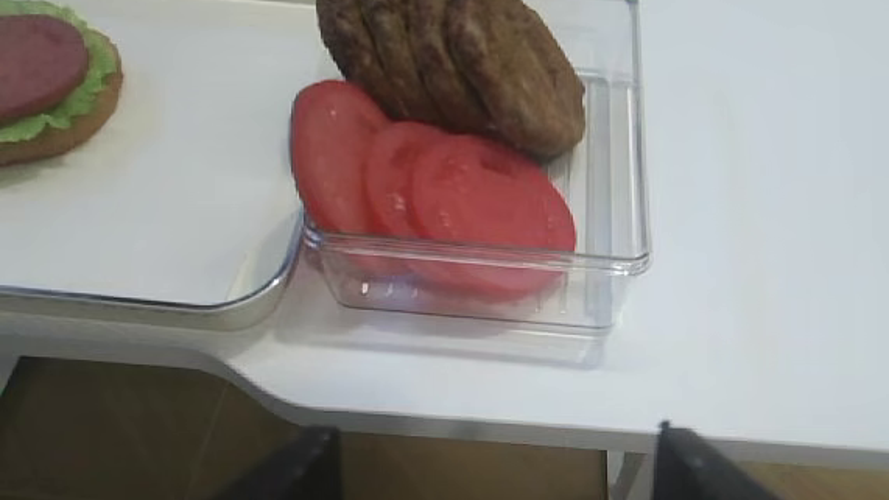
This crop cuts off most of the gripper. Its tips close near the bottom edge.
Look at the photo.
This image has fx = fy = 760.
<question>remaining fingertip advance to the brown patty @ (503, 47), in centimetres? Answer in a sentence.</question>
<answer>To be level with the brown patty @ (503, 47), the gripper must still advance 26.9 cm.</answer>
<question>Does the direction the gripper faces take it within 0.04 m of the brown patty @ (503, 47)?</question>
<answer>No.</answer>
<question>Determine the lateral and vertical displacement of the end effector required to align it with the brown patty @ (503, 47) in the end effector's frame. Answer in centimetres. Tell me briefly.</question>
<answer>It's 0.3 cm right and 5.8 cm up.</answer>
